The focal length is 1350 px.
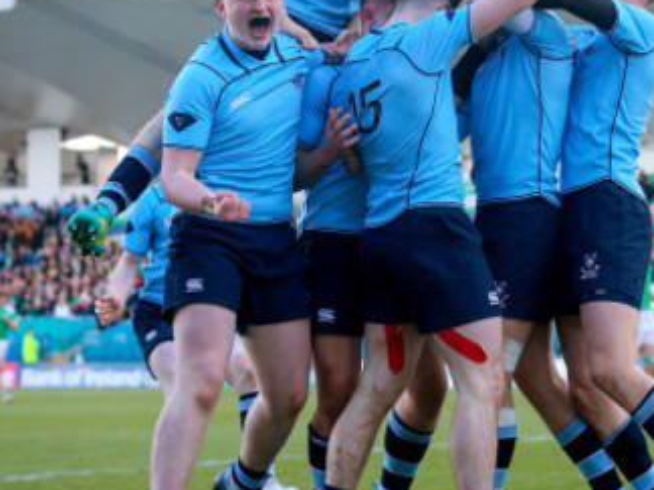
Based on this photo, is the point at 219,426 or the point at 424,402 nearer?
the point at 424,402

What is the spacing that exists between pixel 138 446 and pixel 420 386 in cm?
785

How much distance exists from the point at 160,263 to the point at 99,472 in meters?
2.55

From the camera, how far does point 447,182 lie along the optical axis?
5284 mm

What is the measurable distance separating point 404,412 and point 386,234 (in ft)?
3.59

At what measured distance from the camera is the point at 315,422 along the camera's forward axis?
6158 millimetres

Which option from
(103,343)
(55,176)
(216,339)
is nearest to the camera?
(216,339)

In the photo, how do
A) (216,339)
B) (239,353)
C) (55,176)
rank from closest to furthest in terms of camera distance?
(216,339) < (239,353) < (55,176)

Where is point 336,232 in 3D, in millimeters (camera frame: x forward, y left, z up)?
(5658, -39, 51)

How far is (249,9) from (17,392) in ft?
81.2

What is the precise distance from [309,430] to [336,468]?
3.61 ft

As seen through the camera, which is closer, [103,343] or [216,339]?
[216,339]

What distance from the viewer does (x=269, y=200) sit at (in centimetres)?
539

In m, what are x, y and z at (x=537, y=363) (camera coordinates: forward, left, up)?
(5.83, -0.92, -0.52)

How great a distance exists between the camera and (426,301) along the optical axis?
5.09m

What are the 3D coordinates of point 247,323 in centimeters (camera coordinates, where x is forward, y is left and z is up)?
(538, 31, -31)

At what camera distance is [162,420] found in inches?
204

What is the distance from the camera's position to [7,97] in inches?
1817

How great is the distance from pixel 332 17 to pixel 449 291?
1.88 metres

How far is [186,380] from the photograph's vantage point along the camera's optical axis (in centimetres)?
523

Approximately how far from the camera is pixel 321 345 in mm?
5657

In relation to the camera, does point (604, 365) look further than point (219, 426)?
No

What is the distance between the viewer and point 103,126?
153 feet
